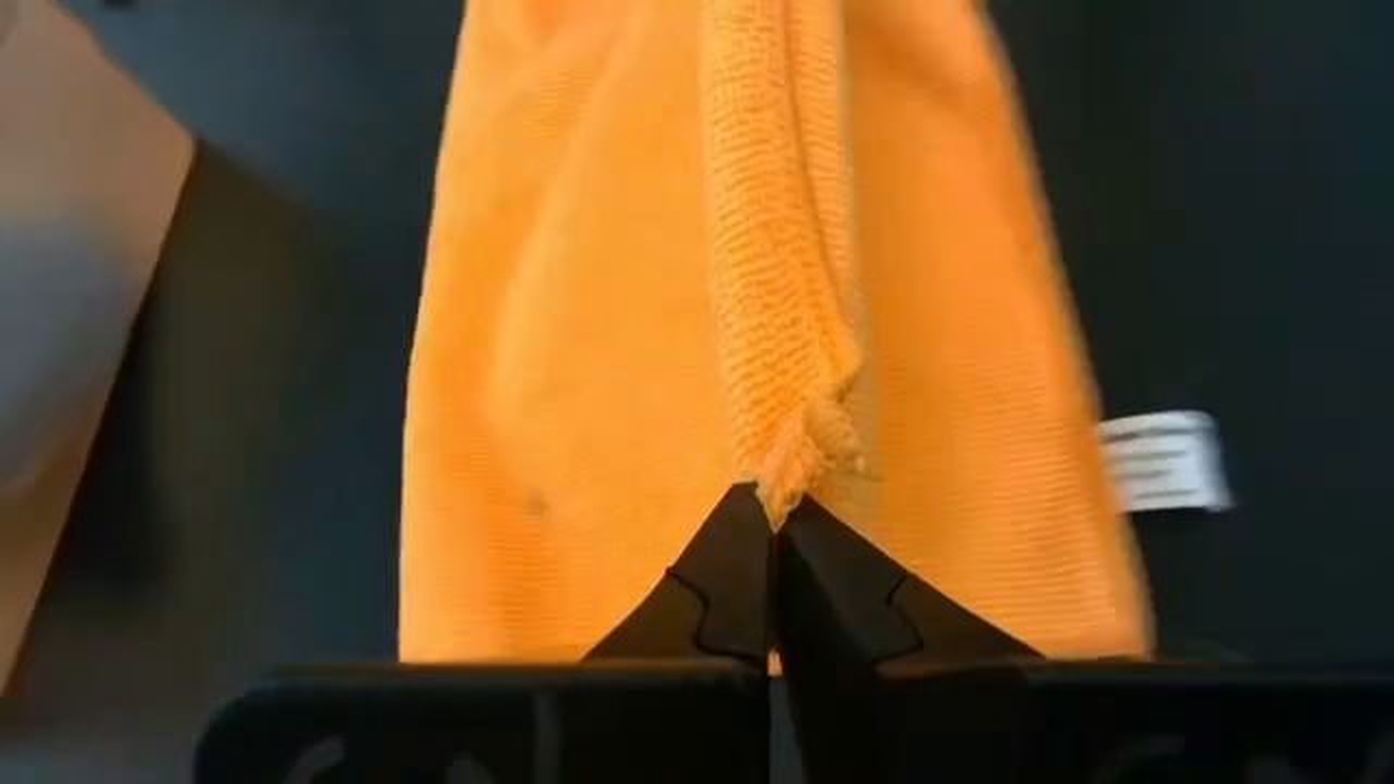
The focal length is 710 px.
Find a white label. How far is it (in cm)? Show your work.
Position in the image: (1159, 445)
Endpoints: (1114, 475), (1216, 455)
Span in pixels = √((1216 - 1114)² + (475 - 455)²) = 104 px
Real span ≈ 2.3 cm
Distance from the camera = focal length · real span / span in pixels = 710 · 2.3 / 104 = 15.7 cm
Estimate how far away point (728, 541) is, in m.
0.08
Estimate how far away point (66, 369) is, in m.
0.24
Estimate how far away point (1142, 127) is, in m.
0.18
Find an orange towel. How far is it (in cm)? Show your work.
Position in the image: (641, 279)
Endpoints: (419, 329), (1072, 329)
Span in pixels = 1072 - 419 = 653 px
Real span ≈ 17.5 cm
Distance from the camera = focal length · real span / span in pixels = 710 · 17.5 / 653 = 19.0 cm
